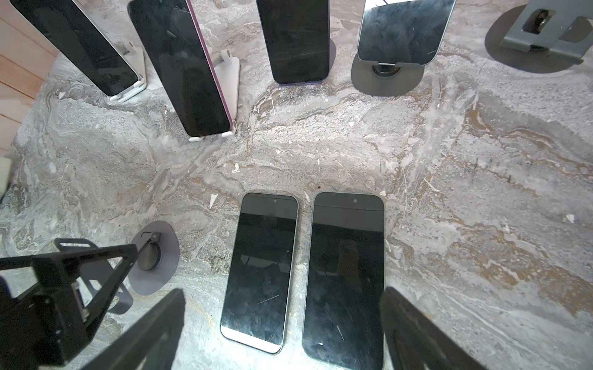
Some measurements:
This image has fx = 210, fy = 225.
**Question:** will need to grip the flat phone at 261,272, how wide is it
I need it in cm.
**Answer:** 6.8 centimetres

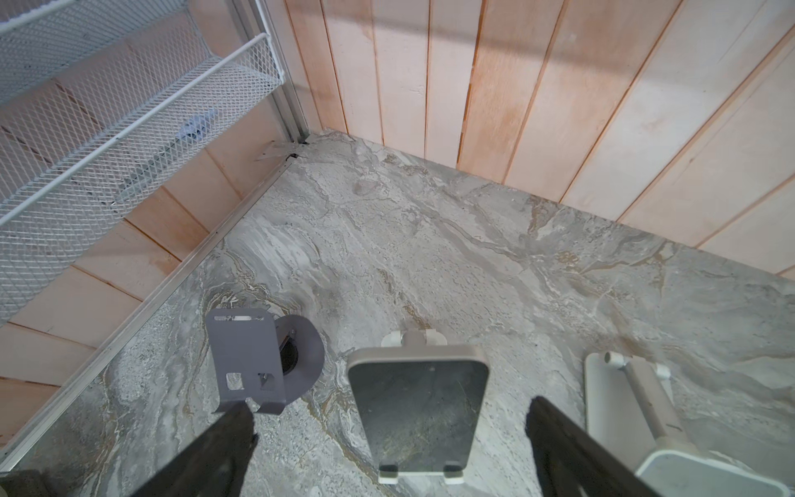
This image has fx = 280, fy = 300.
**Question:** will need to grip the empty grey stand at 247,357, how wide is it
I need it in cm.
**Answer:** 9.8 centimetres

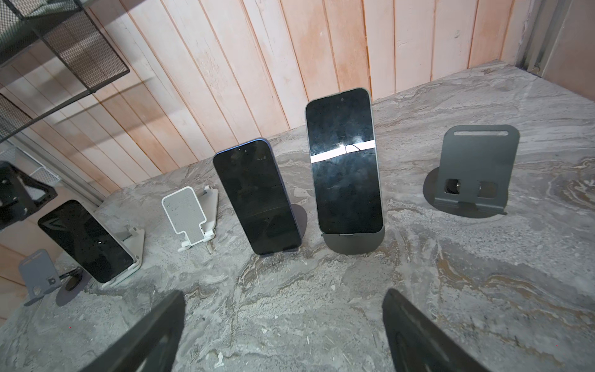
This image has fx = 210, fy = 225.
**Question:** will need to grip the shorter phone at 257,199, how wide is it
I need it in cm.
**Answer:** 7.1 centimetres

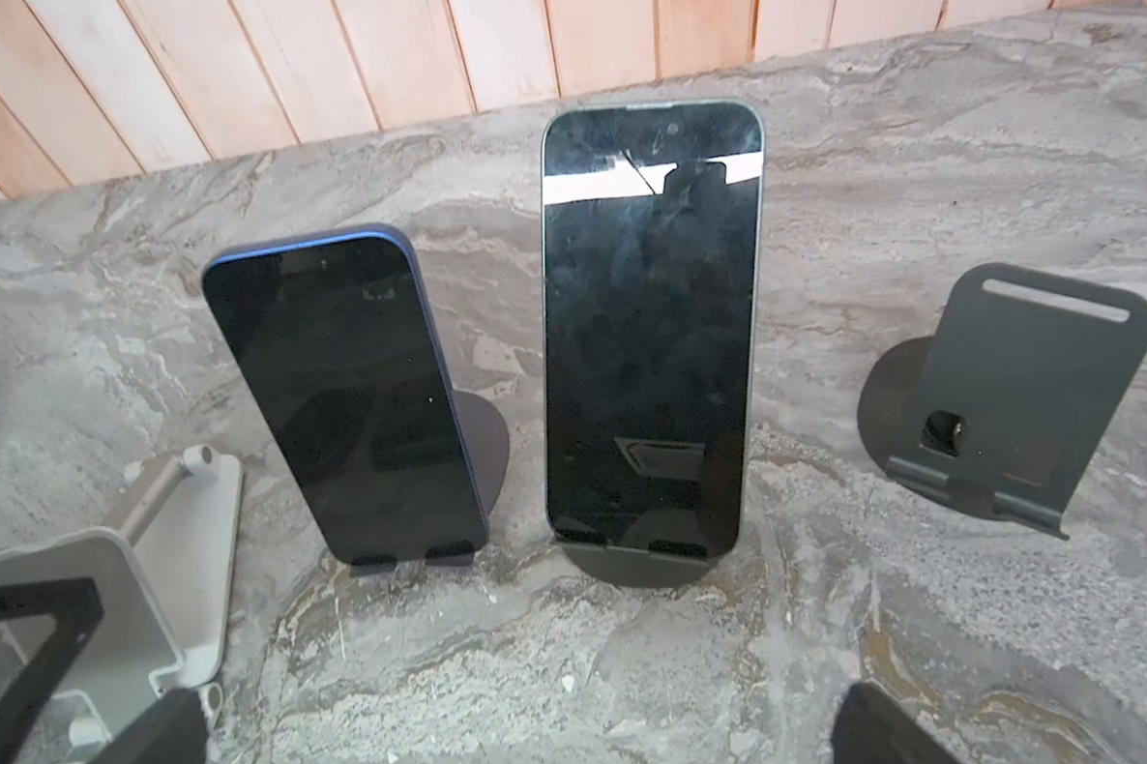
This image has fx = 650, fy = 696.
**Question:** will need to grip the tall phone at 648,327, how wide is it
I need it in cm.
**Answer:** 7.0 centimetres

